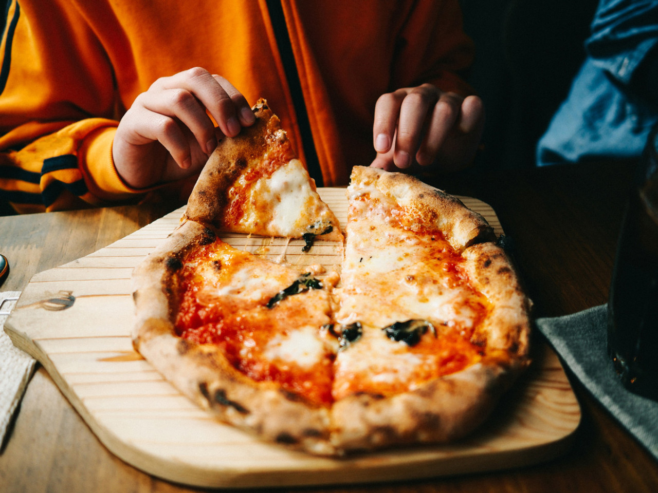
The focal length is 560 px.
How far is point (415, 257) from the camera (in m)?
0.403
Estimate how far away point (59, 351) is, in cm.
33.5
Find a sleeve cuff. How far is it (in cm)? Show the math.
Pixel: (103, 167)
Endpoints: (92, 132), (115, 201)
Size in pixels = √((115 − 92)² + (201 − 132)²) = 73 px
Real size ≈ 6.8 cm
Distance from the camera = focal length × real size ÷ size in pixels = 560 × 6.8 ÷ 73 = 52.2 cm
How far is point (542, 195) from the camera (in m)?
0.526
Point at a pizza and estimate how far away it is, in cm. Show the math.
Pixel: (340, 321)
Endpoints: (139, 265), (527, 351)
Size in pixels = √((527 − 139)² + (351 − 265)²) = 397 px
Real size ≈ 25.2 cm
Distance from the camera = focal length × real size ÷ size in pixels = 560 × 25.2 ÷ 397 = 35.5 cm
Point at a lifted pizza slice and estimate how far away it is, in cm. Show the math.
Pixel: (260, 187)
Endpoints: (211, 156), (342, 237)
Size in pixels = √((342 − 211)² + (237 − 156)²) = 154 px
Real size ≈ 12.7 cm
Distance from the camera = focal length × real size ÷ size in pixels = 560 × 12.7 ÷ 154 = 46.2 cm
